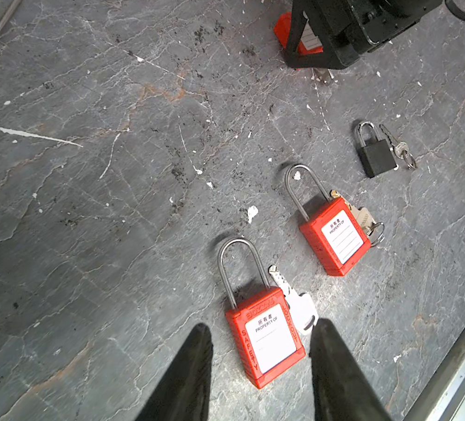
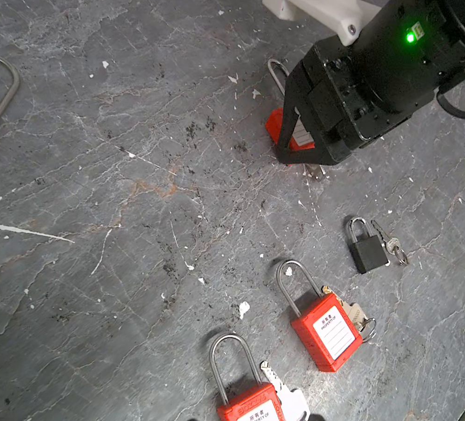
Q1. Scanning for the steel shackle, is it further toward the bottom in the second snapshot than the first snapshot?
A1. Yes.

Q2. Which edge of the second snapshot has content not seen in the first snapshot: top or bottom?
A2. Top.

